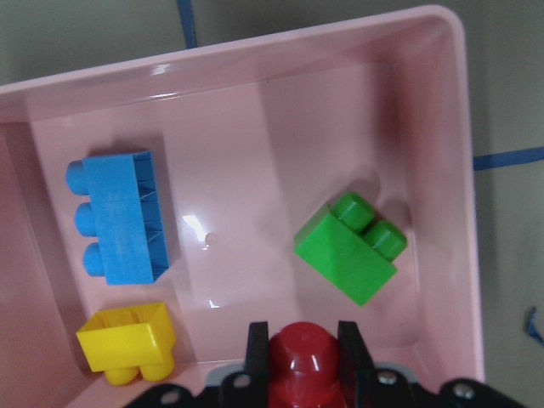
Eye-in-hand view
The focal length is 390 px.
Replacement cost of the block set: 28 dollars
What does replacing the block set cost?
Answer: Replacing the block set costs 28 dollars.
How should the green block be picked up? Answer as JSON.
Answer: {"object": "green block", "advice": "Line the fingers up with two opposite flat sides, close gently, and lift straight up without hitting the box wall."}
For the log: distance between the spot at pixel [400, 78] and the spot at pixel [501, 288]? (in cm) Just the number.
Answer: 17.6
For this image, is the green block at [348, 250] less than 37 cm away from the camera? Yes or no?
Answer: yes
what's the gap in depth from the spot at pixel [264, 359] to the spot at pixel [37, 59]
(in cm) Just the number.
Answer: 16.1
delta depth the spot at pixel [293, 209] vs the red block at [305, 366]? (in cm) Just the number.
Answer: 16.2
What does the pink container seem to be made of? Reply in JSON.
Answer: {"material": "plastic"}
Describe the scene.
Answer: A pink box holds blue, green and yellow toy blocks, seen from above. A black gripper at the bottom edge has a shiny red object between its fingers. The box sits on a grey surface marked with blue lines.
